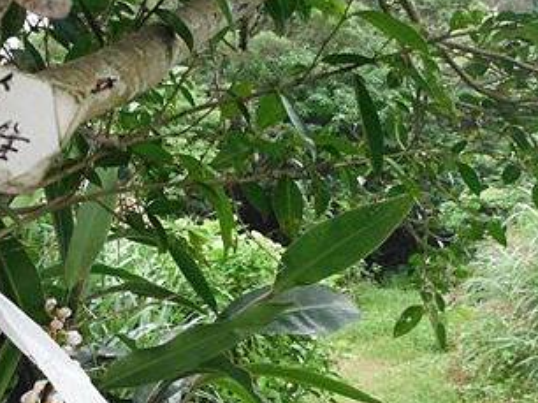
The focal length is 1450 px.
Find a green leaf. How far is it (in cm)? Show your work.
Location: (232, 331)
Edge pixels: (102, 377), (345, 296)
Span in the image = sqrt((345 - 102)^2 + (377 - 296)^2) = 256 px
Physical span ≈ 20.5 cm
Depth = focal length * physical span / span in the image = 1450 * 20.5 / 256 = 116.1 cm
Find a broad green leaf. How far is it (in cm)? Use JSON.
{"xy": [313, 381], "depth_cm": 125.0}
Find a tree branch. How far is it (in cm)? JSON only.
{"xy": [203, 23], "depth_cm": 103.9}
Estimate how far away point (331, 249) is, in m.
1.073
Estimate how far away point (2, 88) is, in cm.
77.3
